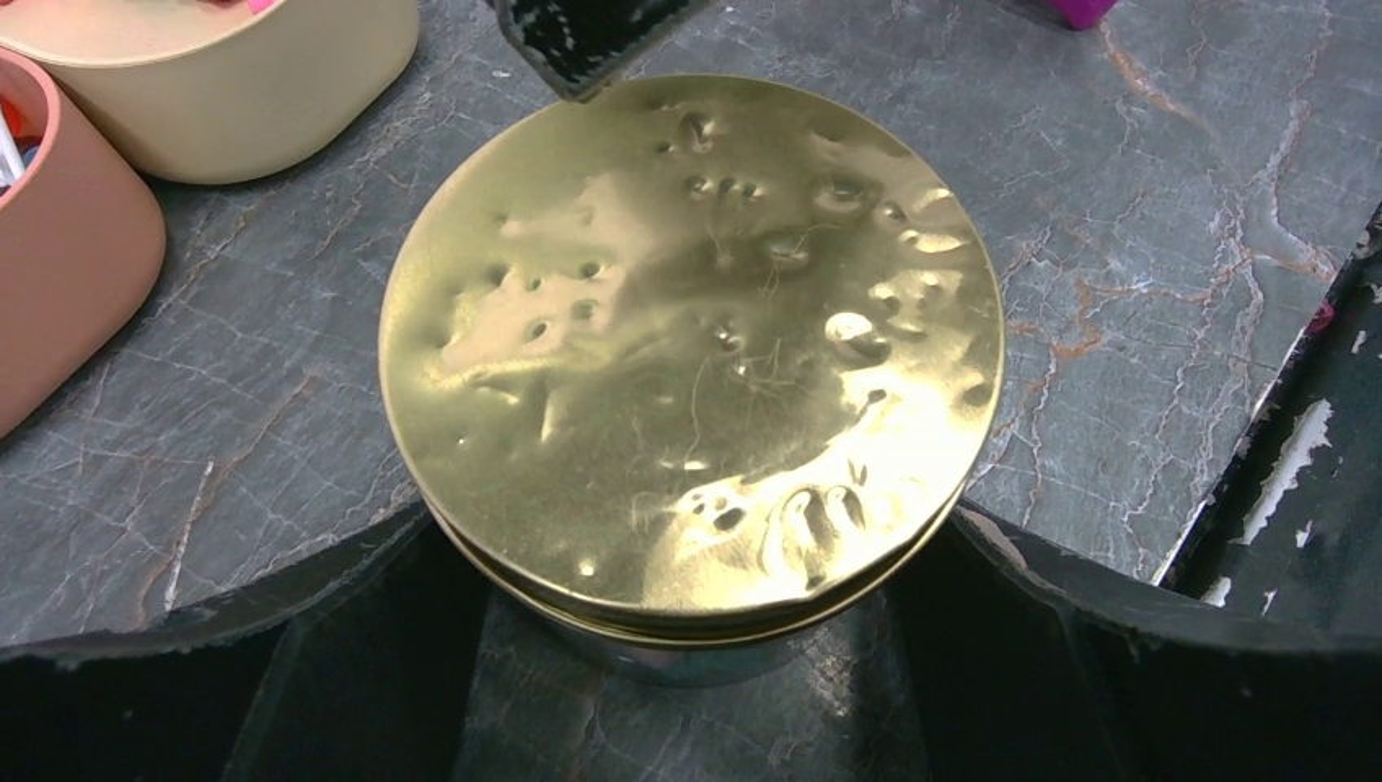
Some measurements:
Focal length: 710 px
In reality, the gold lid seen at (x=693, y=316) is 7.9 cm wide.
